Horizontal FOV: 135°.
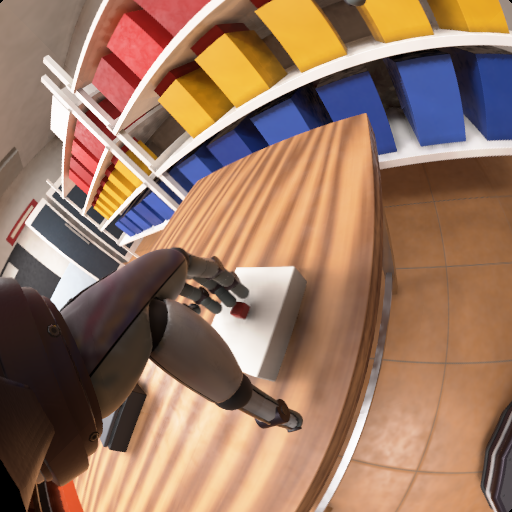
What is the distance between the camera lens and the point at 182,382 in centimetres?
7.8

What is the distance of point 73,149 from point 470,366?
117.70 inches

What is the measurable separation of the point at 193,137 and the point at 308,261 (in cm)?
100.9

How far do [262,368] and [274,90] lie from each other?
780 mm

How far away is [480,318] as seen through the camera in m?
0.556

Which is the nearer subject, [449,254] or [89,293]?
[89,293]

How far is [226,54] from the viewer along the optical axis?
552mm

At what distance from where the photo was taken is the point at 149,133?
2.194 m

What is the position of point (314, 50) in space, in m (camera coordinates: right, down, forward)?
(0.191, -0.672, 0.463)

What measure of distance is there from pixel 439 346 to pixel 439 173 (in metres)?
1.182

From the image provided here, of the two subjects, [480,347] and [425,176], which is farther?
[425,176]

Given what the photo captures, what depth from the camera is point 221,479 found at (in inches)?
5.62

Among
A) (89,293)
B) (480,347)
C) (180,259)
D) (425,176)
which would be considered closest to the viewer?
(89,293)

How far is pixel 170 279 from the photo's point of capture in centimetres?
9.5

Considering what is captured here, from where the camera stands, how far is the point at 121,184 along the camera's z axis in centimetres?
158.0

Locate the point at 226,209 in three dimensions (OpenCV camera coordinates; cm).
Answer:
(-7.0, -11.0, 50.2)

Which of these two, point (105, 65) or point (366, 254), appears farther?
point (105, 65)

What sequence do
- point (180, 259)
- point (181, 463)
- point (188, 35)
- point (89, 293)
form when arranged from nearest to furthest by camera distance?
point (89, 293)
point (180, 259)
point (181, 463)
point (188, 35)

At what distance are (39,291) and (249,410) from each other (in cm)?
590.4

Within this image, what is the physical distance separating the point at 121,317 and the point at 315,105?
1097 millimetres

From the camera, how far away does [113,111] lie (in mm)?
1164

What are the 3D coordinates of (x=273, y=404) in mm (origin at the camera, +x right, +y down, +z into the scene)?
(10, 86, 105)

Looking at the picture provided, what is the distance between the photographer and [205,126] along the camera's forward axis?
0.888m
